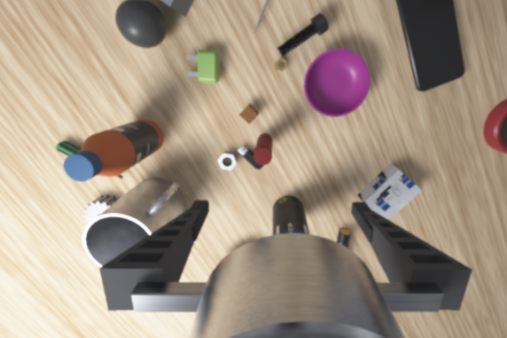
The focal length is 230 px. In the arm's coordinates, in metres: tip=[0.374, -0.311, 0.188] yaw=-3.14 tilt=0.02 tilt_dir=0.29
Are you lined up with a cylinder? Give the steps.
Cylinder: pixel (263, 149)
Spot straight below the gripper: (276, 134)
Gap right in the picture ≈ -0.017 m
Gap up in the picture ≈ 0.000 m
Picture right, in the arm's axes = (cos(yaw), sin(yaw)) = (cos(-3.14), sin(-3.14)) = (-1.000, -0.002)
Picture up, in the arm's axes = (-sin(yaw), cos(yaw)) = (0.002, -1.000)
Move = gap right × picture right + gap up × picture up = -0.017 × (-1.000, -0.002) + 0.000 × (0.002, -1.000) = (0.017, 0.000) m
Goal = tip + move = (0.374, -0.311) + (0.017, 0.000) = (0.391, -0.311) m
Distance to move = √(0.017² + 0.000²) = 0.017 m
Lined up (within 0.02 m)? 0.017 < 0.02, so yes
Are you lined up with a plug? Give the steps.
Plug: pixel (206, 66)
Spot straight below the gripper: (276, 134)
Gap right in the picture ≈ -0.099 m
Gap up in the picture ≈ 0.099 m
Picture right, in the arm's axes = (cos(yaw), sin(yaw)) = (cos(-3.14), sin(-3.14)) = (-1.000, -0.002)
Picture up, in the arm's axes = (-sin(yaw), cos(yaw)) = (0.002, -1.000)
Move = gap right × picture right + gap up × picture up = -0.099 × (-1.000, -0.002) + 0.099 × (0.002, -1.000) = (0.099, -0.099) m
Goal = tip + move = (0.374, -0.311) + (0.099, -0.099) = (0.473, -0.410) m
Distance to move = √(0.099² + (-0.099)²) = 0.140 m
Lined up (within 0.02 m)? 0.140 ≥ 0.02, so no
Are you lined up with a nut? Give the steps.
Nut: pixel (228, 165)
Spot straight below the gripper: (276, 134)
Gap right in the picture ≈ -0.076 m
Gap up in the picture ≈ -0.051 m
Picture right, in the arm's axes = (cos(yaw), sin(yaw)) = (cos(-3.14), sin(-3.14)) = (-1.000, -0.002)
Picture up, in the arm's axes = (-sin(yaw), cos(yaw)) = (0.002, -1.000)
Move = gap right × picture right + gap up × picture up = -0.076 × (-1.000, -0.002) + (-0.051) × (0.002, -1.000) = (0.076, 0.051) m
Goal = tip + move = (0.374, -0.311) + (0.076, 0.051) = (0.450, -0.260) m
Distance to move = √(0.076² + 0.051²) = 0.092 m
Lined up (within 0.02 m)? 0.092 ≥ 0.02, so no
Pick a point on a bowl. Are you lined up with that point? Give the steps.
Bowl: pixel (337, 82)
Spot straight below the gripper: (276, 134)
Gap right in the picture ≈ 0.086 m
Gap up in the picture ≈ 0.081 m
Picture right, in the arm's axes = (cos(yaw), sin(yaw)) = (cos(-3.14), sin(-3.14)) = (-1.000, -0.002)
Picture up, in the arm's axes = (-sin(yaw), cos(yaw)) = (0.002, -1.000)
Move = gap right × picture right + gap up × picture up = 0.086 × (-1.000, -0.002) + 0.081 × (0.002, -1.000) = (-0.086, -0.081) m
Goal = tip + move = (0.374, -0.311) + (-0.086, -0.081) = (0.288, -0.392) m
Distance to move = √((-0.086)² + (-0.081)²) = 0.118 m
Lined up (within 0.02 m)? 0.118 ≥ 0.02, so no
